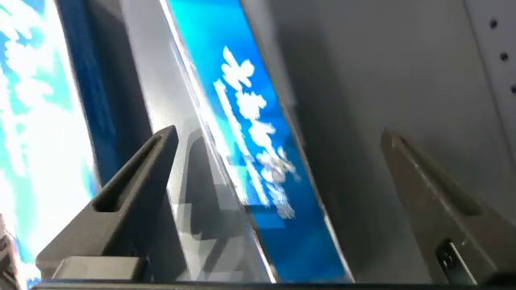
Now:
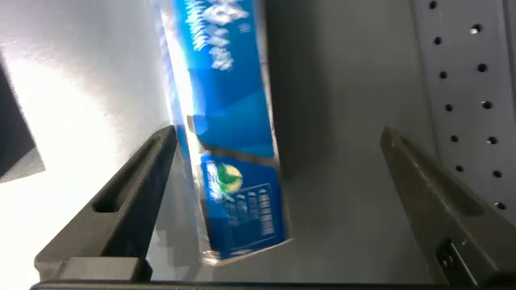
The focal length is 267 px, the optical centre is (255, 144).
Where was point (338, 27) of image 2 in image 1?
[425, 150]
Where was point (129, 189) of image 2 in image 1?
on the gripper
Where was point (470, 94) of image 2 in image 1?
out of view
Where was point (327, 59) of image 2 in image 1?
hidden
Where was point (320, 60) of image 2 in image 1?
hidden
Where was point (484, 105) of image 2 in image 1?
out of view
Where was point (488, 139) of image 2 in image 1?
out of view
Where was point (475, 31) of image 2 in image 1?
out of view
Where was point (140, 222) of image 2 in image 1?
on the gripper
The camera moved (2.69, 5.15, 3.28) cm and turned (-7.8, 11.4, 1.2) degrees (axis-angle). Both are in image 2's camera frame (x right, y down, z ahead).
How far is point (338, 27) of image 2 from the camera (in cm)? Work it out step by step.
Match in image 1: (425, 150)
Lens distortion: small
With the camera's turn undone = (425, 150) rotated by (7.8, -11.4, -1.2) degrees = (358, 112)
Disparity in y = 112 - 27 = 85 px
Pixels from centre = 112 - 144 = -32 px
Depth = (focal length * move down - pixels from centre * move ahead) / disparity = (267 * 5.15 - (-32) * 3.28) / 85 = (1375.05 - (-104.96)) / 85 = 1480.01 / 85 = 17.4 cm
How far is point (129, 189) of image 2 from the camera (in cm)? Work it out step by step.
Match in image 1: it moves with the camera, so can't triangulate
Estimated depth ≈ 9.5 cm
